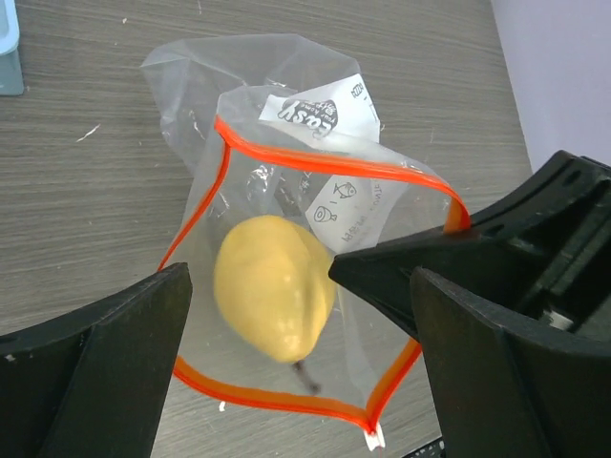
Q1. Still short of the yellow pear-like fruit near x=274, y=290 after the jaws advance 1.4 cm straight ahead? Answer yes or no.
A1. Yes.

